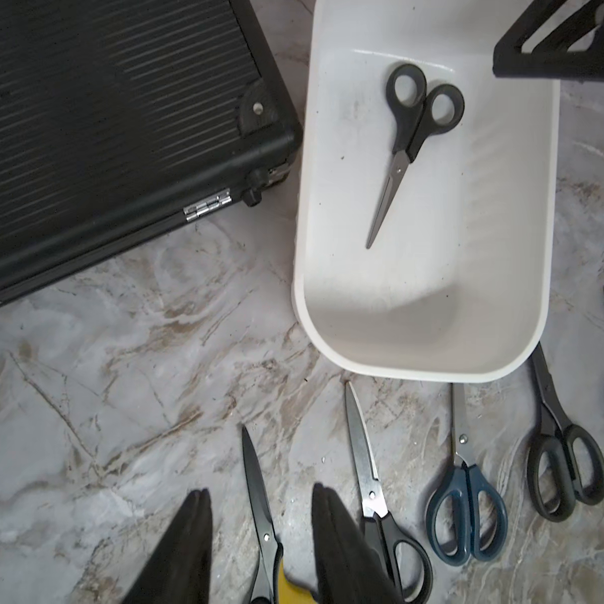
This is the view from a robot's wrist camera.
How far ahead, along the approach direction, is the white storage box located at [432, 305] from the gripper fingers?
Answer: 17.9cm
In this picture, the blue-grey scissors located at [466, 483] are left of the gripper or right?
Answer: Right
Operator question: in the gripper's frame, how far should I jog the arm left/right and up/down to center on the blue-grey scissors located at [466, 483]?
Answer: Right: 15.7cm; down: 14.4cm
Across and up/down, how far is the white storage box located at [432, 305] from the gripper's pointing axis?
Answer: Right: 13.4cm; down: 3.0cm
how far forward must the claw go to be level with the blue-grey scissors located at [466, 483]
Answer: 11.6cm
